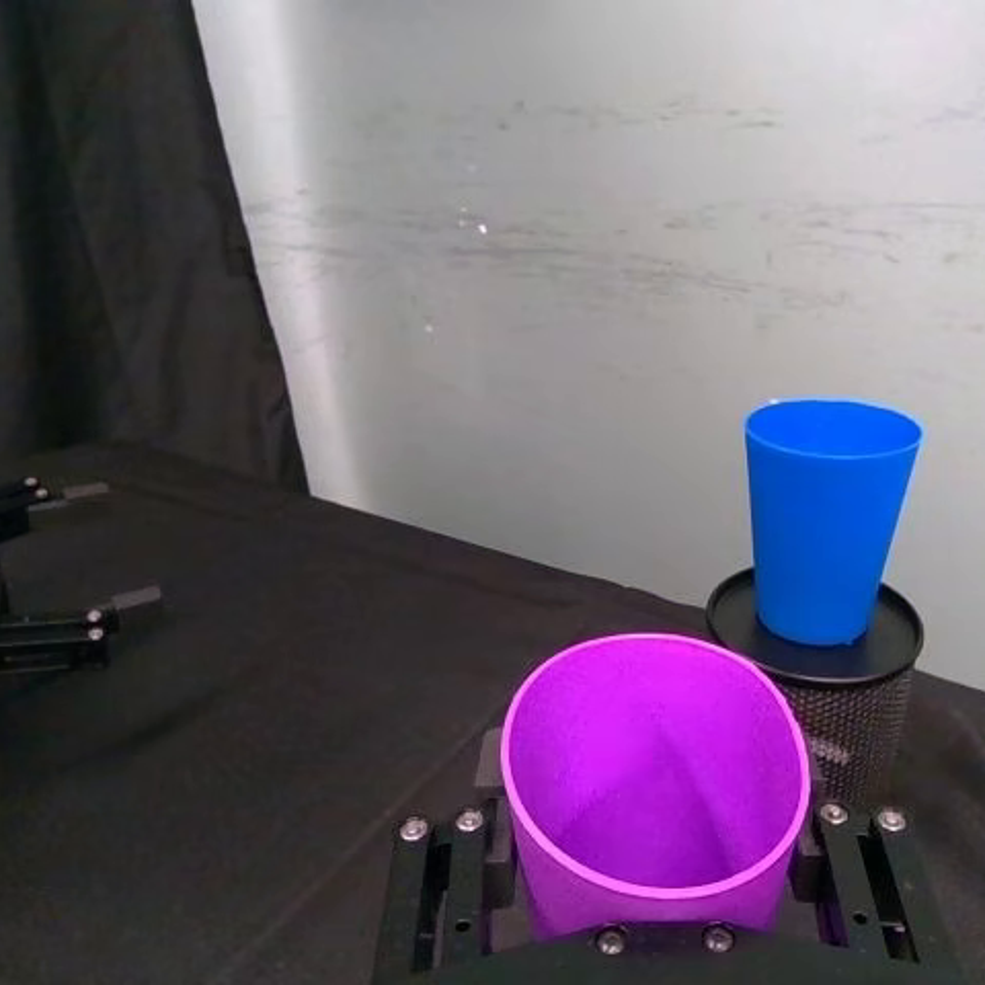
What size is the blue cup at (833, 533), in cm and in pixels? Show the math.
Actual size ≈ 9.6 cm
Edges: (833, 401), (833, 643)
Size in the image = 643 − 401 = 242 px
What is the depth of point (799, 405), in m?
0.322
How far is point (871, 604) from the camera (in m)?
0.312
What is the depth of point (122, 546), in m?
0.598
